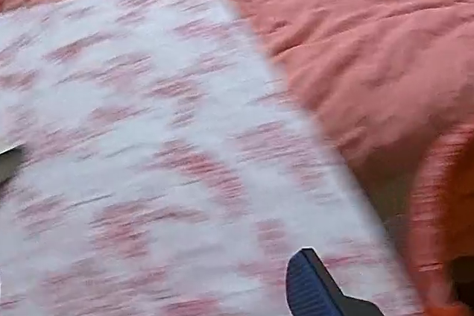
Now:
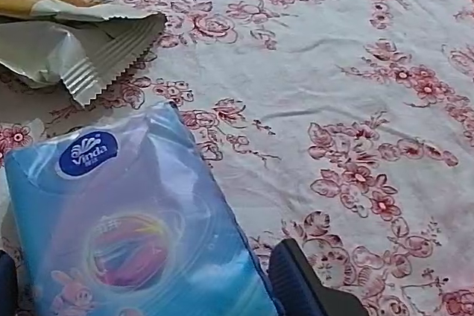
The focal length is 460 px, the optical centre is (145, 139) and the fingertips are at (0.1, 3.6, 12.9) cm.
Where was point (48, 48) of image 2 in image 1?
out of view
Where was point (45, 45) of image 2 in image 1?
out of view
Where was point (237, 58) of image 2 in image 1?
[69, 166]
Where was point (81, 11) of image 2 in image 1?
out of view
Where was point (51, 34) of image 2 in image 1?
out of view
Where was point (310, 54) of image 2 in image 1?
[119, 156]
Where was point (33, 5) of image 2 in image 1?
out of view
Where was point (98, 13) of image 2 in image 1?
out of view
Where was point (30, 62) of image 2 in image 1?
out of view
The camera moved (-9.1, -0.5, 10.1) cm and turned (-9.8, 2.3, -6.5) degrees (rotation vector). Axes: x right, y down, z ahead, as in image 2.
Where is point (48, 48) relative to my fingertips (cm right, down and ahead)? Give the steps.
In image 1: out of view, so can't triangulate
Depth ≈ 15.3 cm
Right of the camera = (x - centre x) × depth / focal length = (48 - 145) × 15.3 / 460 = -3.2 cm
Down from the camera = (y - centre y) × depth / focal length = (48 - 139) × 15.3 / 460 = -3.0 cm
Offset = (right, down, depth) - fingertips = (-3.2, -3.0, 15.3) - (0.1, 3.6, 12.9) = (-3.3, -6.6, 2.4) cm
Between the fingers? no
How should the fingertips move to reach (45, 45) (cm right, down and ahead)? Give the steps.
In image 1: out of view, so can't triangulate
Depth ≈ 15.3 cm
Right of the camera ≈ -3.5 cm
Down from the camera ≈ -3.2 cm
Offset = (right, down, depth) - fingertips = (-3.5, -3.2, 15.3) - (0.1, 3.6, 12.9) = (-3.6, -6.8, 2.4) cm
Between the fingers? no
